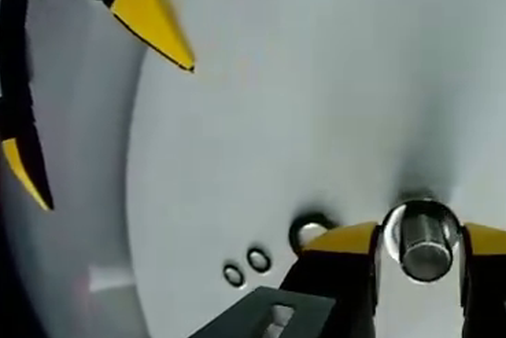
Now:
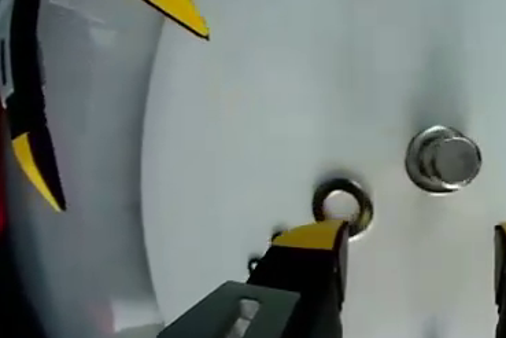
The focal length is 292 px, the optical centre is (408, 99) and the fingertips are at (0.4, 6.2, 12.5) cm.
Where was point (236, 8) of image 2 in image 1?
[235, 8]
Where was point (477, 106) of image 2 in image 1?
[468, 141]
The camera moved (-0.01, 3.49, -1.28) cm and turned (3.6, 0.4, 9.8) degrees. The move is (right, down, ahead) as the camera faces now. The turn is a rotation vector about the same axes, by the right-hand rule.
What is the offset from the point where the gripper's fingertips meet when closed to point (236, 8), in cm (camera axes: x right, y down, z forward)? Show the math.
Match in image 1: (235, 8)
Lens distortion: too large to triangulate
Depth by eye ≈ 17.9 cm
Right of the camera ≈ -12.6 cm
Down from the camera ≈ -6.6 cm
Offset = (right, down, depth) - fingertips = (-12.6, -6.6, 17.9) - (0.4, 6.2, 12.5) = (-13.0, -12.8, 5.4) cm
Between the fingers? no
